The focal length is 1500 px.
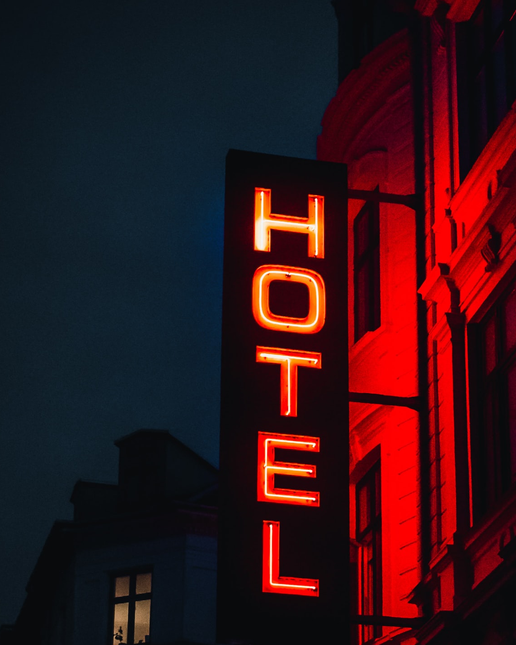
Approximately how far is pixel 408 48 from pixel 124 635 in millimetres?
25557

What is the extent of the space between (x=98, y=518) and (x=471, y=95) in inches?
1034

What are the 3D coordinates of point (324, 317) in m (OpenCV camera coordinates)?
(0.82, -0.06, 18.36)

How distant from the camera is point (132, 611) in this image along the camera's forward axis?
143 feet

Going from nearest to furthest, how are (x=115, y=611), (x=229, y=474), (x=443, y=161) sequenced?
1. (x=229, y=474)
2. (x=443, y=161)
3. (x=115, y=611)

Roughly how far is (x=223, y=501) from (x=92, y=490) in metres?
31.5

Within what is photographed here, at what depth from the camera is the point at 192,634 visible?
137 ft

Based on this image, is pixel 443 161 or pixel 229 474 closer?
pixel 229 474

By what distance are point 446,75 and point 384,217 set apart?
2.28 m

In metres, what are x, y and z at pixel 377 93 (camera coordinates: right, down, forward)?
(1.82, -3.46, 22.89)

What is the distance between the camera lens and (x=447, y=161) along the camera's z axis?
66.0 ft

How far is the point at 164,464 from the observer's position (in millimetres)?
46132

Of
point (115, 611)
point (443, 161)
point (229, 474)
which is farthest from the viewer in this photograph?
point (115, 611)

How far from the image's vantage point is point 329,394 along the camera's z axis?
58.8ft

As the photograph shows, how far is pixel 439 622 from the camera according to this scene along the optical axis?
56.0 feet

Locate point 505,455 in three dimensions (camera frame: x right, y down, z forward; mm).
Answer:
(2814, 1513, 16910)

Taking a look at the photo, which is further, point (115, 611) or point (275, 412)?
point (115, 611)

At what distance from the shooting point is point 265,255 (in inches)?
740

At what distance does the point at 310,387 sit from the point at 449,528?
95.4 inches

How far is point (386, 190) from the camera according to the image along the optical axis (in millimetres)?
22058

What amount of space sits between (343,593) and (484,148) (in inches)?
227

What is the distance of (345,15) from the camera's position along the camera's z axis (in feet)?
84.0

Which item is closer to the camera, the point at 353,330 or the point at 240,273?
the point at 240,273
